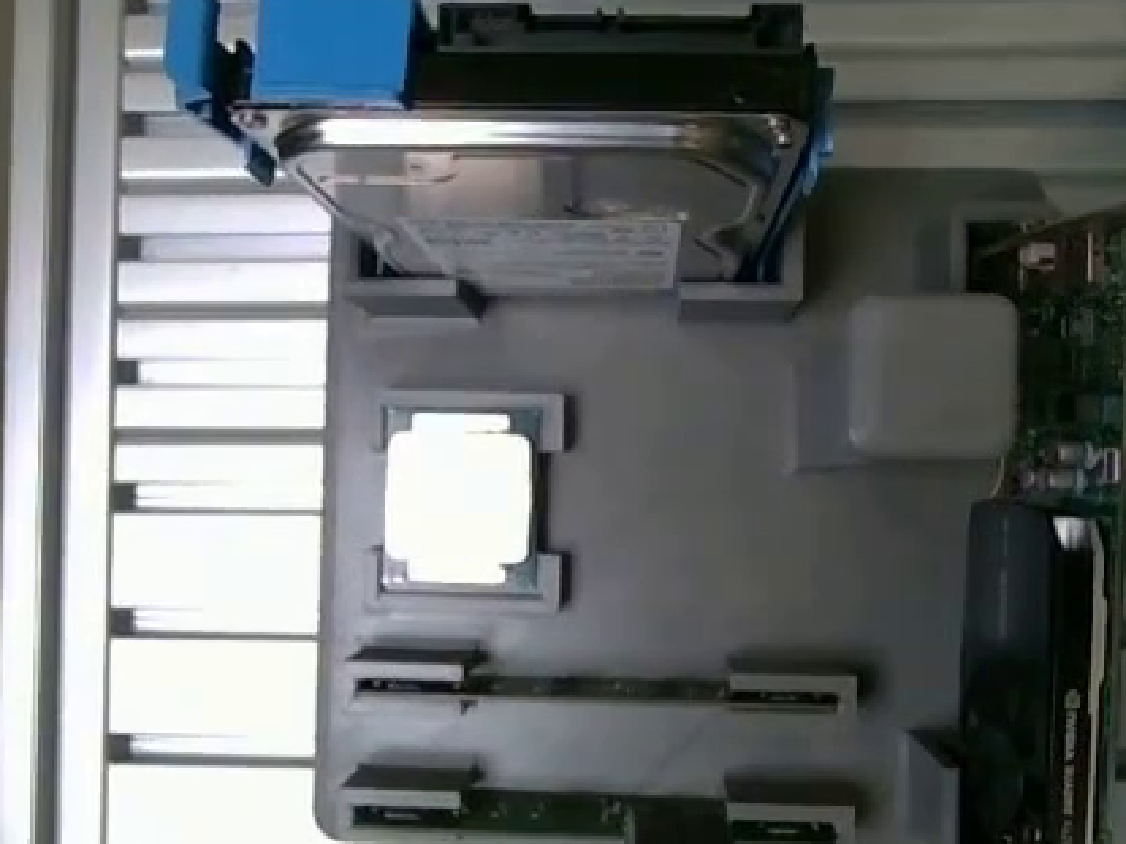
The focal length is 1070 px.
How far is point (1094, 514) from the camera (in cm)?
24.9
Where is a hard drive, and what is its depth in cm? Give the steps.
Position in the image: (506, 147)
Edge pixels: (229, 133), (820, 157)
Size in the image = sqrt((820 - 229)^2 + (157 - 133)^2) = 591 px
Actual size: about 10.9 cm
Depth = focal length * actual size / size in the image = 1070 * 10.9 / 591 = 19.7 cm
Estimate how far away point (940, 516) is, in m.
0.318
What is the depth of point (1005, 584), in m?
0.266
